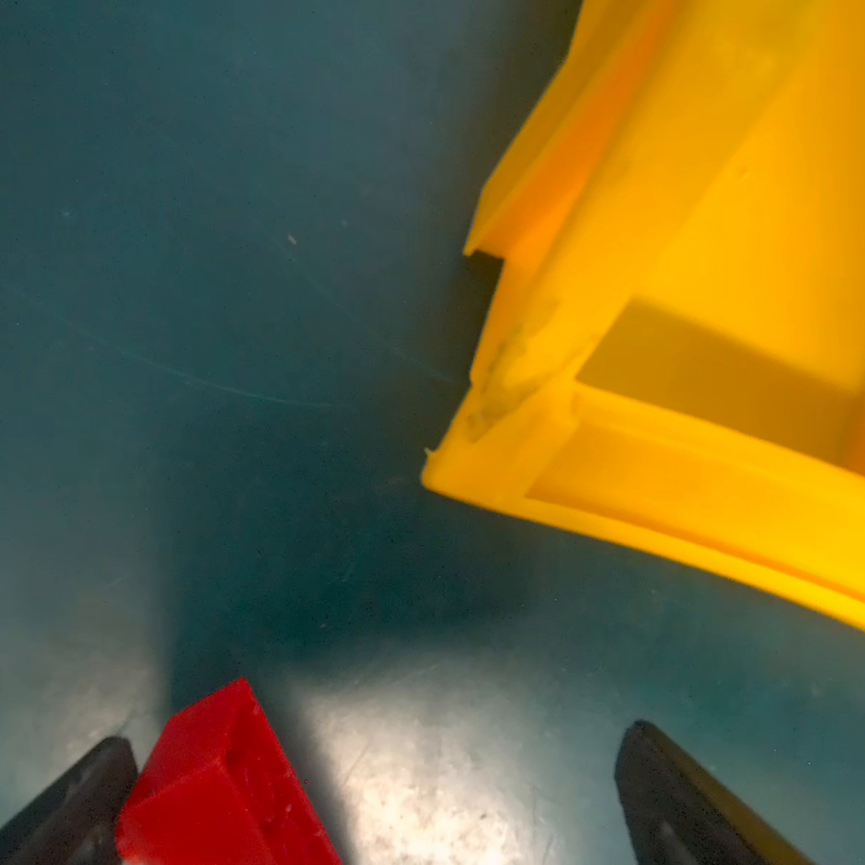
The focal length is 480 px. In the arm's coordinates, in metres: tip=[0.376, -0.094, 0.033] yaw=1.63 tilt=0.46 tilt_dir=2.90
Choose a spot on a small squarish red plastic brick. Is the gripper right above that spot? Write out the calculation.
Small squarish red plastic brick: pixel (216, 806)
Spot straight below the gripper: (360, 674)
Gap right in the picture ≈ -0.028 m
Gap up in the picture ≈ -0.003 m
Picture right, in the arm's axes = (cos(yaw), sin(yaw)) = (cos(1.63), sin(1.63)) = (-0.059, 0.998)
Picture up, in the arm's axes = (-sin(yaw), cos(yaw)) = (-0.998, -0.059)
Move = gap right × picture right + gap up × picture up = -0.028 × (-0.059, 0.998) + (-0.003) × (-0.998, -0.059) = (0.005, -0.028) m
Target = tip + move = (0.376, -0.094) + (0.005, -0.028) = (0.381, -0.122) m
Length of the move = √(0.005² + (-0.028)²) = 0.028 m
Lined up (within 0.02 m)? 0.028 ≥ 0.02, so no
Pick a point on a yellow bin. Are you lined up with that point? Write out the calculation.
Yellow bin: pixel (769, 376)
Spot straight below the gripper: (360, 674)
Gap right in the picture ≈ 0.105 m
Gap up in the picture ≈ 0.066 m
Picture right, in the arm's axes = (cos(yaw), sin(yaw)) = (cos(1.63), sin(1.63)) = (-0.059, 0.998)
Picture up, in the arm's axes = (-sin(yaw), cos(yaw)) = (-0.998, -0.059)
Move = gap right × picture right + gap up × picture up = 0.105 × (-0.059, 0.998) + 0.066 × (-0.998, -0.059) = (-0.072, 0.101) m
Target = tip + move = (0.376, -0.094) + (-0.072, 0.101) = (0.304, 0.007) m
Length of the move = √((-0.072)² + 0.101²) = 0.124 m
Lined up (within 0.02 m)? 0.124 ≥ 0.02, so no
